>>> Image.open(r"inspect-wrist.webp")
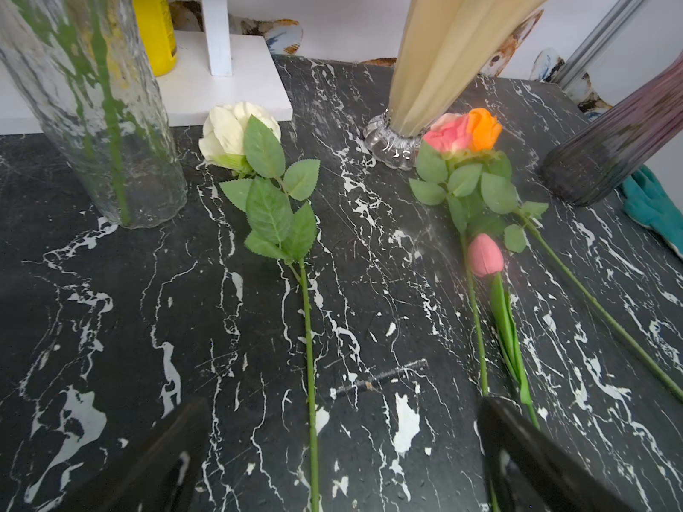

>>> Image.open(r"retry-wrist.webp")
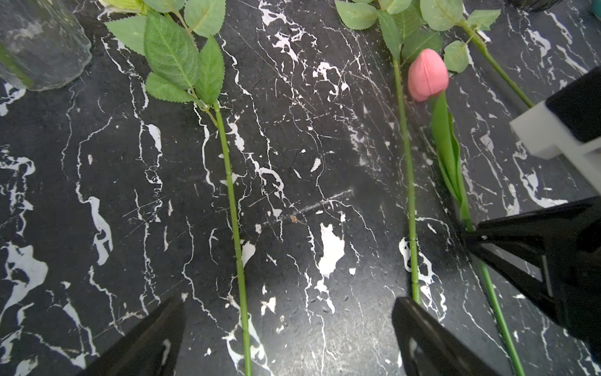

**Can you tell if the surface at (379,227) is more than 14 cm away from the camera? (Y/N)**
Y.

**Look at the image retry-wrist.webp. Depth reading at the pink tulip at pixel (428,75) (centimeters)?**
Around 22.8 cm.

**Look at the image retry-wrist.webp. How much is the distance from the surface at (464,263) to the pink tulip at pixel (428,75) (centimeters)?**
Around 17.7 cm.

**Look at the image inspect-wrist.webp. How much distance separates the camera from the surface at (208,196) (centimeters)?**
Around 29.6 cm.

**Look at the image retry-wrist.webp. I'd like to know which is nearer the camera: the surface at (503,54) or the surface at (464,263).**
The surface at (464,263).

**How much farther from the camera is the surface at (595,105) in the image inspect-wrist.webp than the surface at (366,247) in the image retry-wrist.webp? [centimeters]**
44.0 cm.

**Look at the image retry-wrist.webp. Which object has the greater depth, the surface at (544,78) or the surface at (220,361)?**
The surface at (544,78).

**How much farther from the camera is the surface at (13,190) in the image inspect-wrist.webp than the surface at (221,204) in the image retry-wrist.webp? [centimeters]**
5.9 cm.

